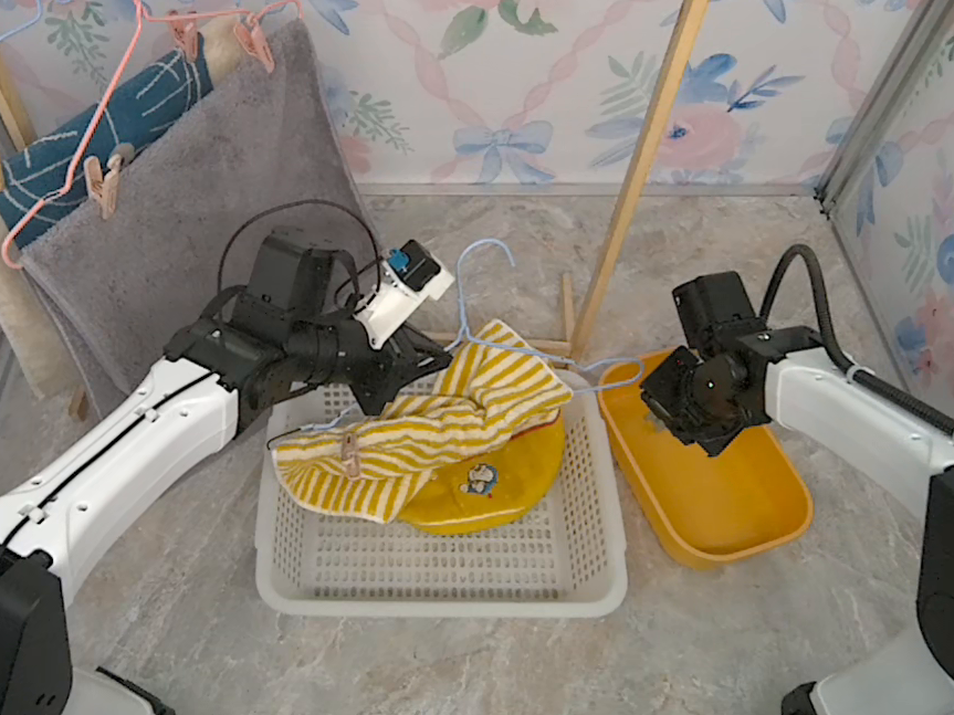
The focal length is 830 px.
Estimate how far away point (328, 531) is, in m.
0.891
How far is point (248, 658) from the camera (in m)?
0.826
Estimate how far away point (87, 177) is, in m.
0.680
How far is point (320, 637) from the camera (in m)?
0.838
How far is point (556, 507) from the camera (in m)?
0.914
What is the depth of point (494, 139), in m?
1.210
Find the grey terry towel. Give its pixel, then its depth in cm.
(261, 154), 85.0 cm
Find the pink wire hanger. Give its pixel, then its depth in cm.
(70, 187), 65.5 cm
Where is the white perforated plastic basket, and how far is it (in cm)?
(566, 555), 87.5 cm
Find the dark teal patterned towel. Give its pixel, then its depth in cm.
(41, 175), 73.1 cm
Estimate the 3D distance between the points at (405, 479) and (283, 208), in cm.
35.1
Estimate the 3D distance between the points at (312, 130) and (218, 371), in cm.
42.5
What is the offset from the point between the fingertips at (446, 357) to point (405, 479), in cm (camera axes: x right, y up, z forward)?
-3.8, -13.4, 7.1
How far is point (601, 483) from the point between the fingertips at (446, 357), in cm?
21.5
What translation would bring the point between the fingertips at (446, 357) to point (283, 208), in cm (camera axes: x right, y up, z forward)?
-13.8, 13.2, -13.6
